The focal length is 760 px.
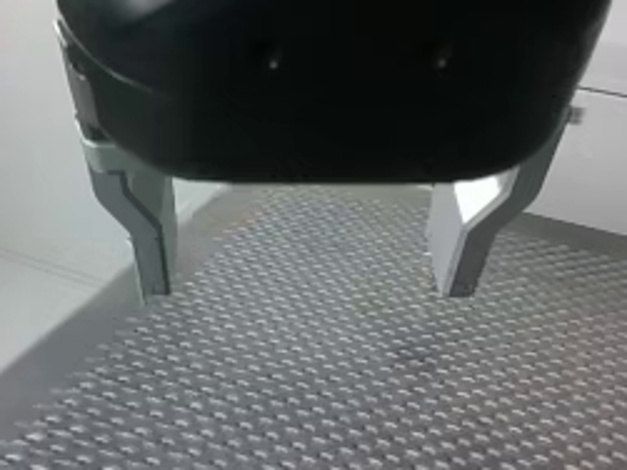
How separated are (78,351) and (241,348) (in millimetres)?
127

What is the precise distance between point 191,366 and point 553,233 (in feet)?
1.483

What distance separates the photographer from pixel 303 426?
1.754 feet

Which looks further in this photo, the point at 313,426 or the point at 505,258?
the point at 505,258

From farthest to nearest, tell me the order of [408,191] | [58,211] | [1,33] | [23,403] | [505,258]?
[58,211] → [1,33] → [408,191] → [505,258] → [23,403]

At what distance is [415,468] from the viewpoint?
1.685 ft

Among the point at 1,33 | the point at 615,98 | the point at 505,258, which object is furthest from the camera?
the point at 1,33

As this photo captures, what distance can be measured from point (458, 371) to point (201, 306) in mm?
219

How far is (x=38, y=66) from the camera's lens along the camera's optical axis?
1.585 metres

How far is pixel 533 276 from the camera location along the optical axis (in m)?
0.757

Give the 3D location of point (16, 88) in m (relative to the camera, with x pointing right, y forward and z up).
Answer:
(-0.656, 1.635, 0.323)

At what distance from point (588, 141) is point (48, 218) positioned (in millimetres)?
1193

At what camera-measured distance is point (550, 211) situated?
1.359 m

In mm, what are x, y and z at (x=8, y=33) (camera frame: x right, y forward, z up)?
(-647, 1575, 428)

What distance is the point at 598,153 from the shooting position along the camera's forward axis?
50.74 inches

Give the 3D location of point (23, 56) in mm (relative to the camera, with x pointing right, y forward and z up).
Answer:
(-620, 1588, 383)

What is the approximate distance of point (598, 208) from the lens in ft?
4.371

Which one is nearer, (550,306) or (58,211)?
(550,306)

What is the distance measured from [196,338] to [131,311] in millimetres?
67

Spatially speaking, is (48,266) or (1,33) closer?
(1,33)

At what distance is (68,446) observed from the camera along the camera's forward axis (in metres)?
0.491

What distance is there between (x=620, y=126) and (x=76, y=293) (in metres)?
1.265

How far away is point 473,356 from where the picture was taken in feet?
2.075
